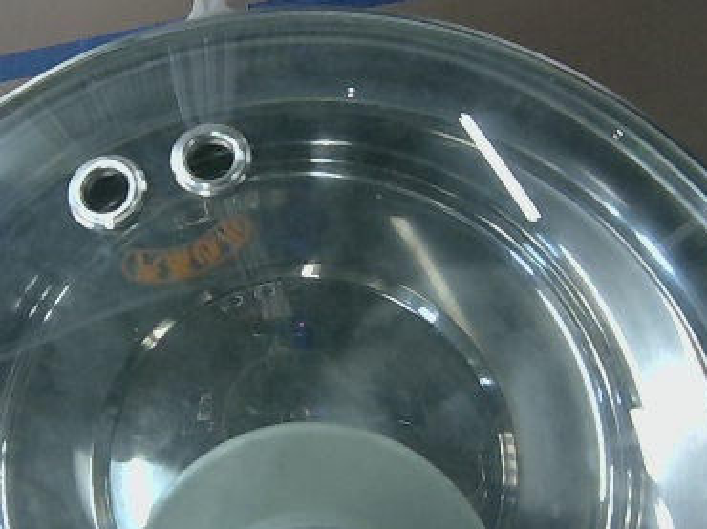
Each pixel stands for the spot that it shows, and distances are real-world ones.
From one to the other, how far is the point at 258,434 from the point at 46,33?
218 millimetres

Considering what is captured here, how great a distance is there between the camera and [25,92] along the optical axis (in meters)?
0.182

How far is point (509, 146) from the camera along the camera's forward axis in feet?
0.660

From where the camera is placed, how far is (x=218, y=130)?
20.3 centimetres

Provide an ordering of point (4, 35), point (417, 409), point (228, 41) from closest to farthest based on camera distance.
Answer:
point (228, 41) < point (417, 409) < point (4, 35)

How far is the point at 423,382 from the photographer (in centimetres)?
24.3

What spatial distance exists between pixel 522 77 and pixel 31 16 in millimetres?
205

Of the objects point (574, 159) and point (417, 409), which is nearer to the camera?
point (574, 159)

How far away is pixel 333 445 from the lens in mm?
154

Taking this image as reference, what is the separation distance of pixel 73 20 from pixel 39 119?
0.475 ft

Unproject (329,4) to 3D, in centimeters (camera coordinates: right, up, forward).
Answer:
(-0.9, 9.5, 32.2)

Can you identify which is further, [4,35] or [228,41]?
[4,35]

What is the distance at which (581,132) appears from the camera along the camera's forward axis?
0.632ft

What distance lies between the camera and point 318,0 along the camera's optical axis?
1.054 ft

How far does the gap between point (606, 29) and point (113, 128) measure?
8.05 inches

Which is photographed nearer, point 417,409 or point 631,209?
point 631,209

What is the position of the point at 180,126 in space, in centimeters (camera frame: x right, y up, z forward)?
(-4.0, 3.2, 20.0)

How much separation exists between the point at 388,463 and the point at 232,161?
0.288ft

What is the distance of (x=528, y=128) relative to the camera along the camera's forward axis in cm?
19.7

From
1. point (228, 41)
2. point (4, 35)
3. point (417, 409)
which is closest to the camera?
point (228, 41)

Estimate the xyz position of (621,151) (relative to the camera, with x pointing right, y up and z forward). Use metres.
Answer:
(0.057, 0.024, 0.191)

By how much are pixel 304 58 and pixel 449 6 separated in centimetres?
14.8

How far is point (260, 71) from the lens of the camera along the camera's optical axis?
7.64 inches
